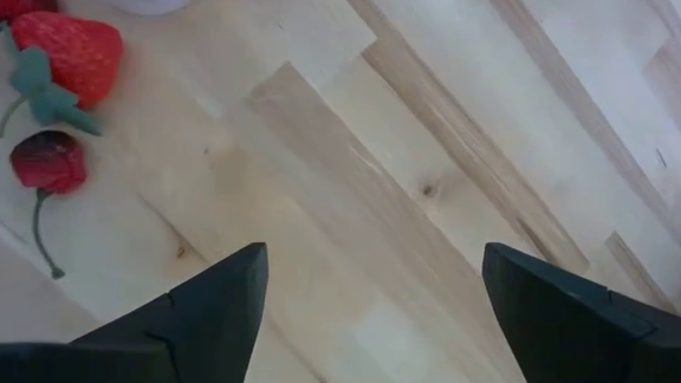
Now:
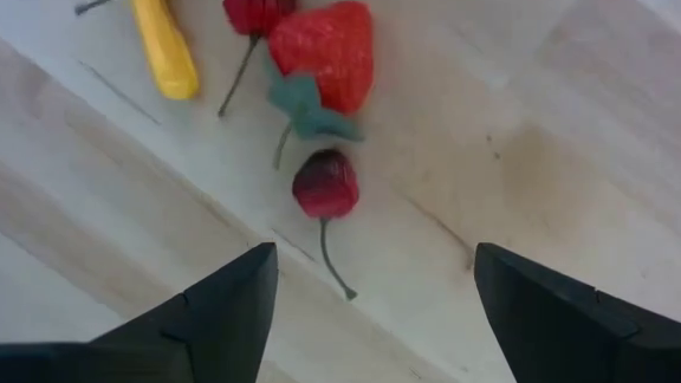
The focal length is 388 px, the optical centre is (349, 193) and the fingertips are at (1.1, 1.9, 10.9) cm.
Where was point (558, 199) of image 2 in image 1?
[254, 205]
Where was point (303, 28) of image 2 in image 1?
[47, 22]
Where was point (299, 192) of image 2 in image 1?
[17, 158]
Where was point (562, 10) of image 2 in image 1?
[263, 77]
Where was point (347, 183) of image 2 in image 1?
[70, 160]
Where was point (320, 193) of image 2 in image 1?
[40, 163]
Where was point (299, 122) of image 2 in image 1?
[34, 103]
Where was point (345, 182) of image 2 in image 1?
[68, 158]
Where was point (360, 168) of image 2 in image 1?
[93, 158]
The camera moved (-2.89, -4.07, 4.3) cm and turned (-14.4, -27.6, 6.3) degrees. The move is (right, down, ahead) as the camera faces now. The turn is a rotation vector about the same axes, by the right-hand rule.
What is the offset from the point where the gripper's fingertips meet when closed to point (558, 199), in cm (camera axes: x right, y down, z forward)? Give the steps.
Same point in image 1: (254, 205)
Lens distortion: small
Without the rotation = (254, 205) rotated by (14.4, 27.6, -6.3) degrees = (442, 104)
Disparity in x = 442 − 558 = -116 px
Pixels from centre = 442 − 349 = 93 px
Depth = (focal length × move right − pixels from centre × move ahead) ÷ disparity = (388 × (-2.89) − 93 × 4.3) ÷ (-116) = (-1121.32 − 399.9) ÷ (-116) = -1521.22 ÷ (-116) = 13.1 cm
Right of the camera = (x − centre x) × depth ÷ focal length = (558 − 349) × 13.1 ÷ 388 = 7.1 cm
Down from the camera = (y − centre y) × depth ÷ focal length = (199 − 193) × 13.1 ÷ 388 = 0.2 cm
Offset = (right, down, depth) − fingertips = (7.1, 0.2, 13.1) − (1.1, 1.9, 10.9) = (6.0, -1.7, 2.2) cm
Between the fingers? no
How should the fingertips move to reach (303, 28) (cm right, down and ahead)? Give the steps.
Same point in image 1: (47, 22)
Lens distortion: too large to triangulate
Depth ≈ 10.0 cm
Right of the camera = (x − centre x) × depth ÷ focal length = (303 − 349) × 10.0 ÷ 388 = -1.2 cm
Down from the camera = (y − centre y) × depth ÷ focal length = (28 − 193) × 10.0 ÷ 388 = -4.3 cm
Offset = (right, down, depth) − fingertips = (-1.2, -4.3, 10.0) − (1.1, 1.9, 10.9) = (-2.3, -6.2, -0.9) cm
Between the fingers? no
